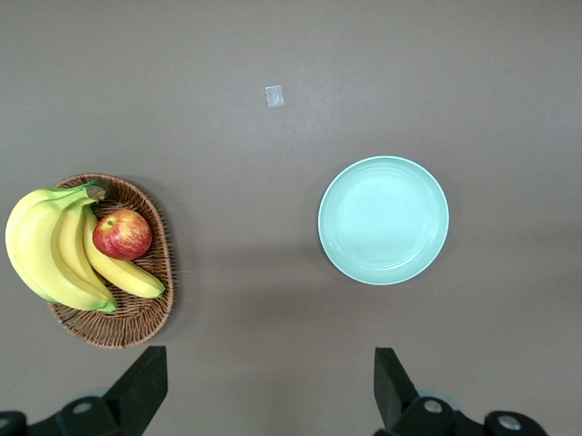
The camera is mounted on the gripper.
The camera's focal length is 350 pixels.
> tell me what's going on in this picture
it's a top-down view of a grey surface with fruit in a woven basket on the left, a round pale turquoise plate on the right, and black gripper parts along the bottom edge.
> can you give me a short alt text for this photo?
A wicker basket of bananas and an apple beside an empty light teal plate, seen from above.
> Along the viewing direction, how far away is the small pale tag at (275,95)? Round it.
around 53 cm
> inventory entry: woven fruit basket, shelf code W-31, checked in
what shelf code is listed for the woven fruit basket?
W-31
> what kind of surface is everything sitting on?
a plain, smooth grey surface
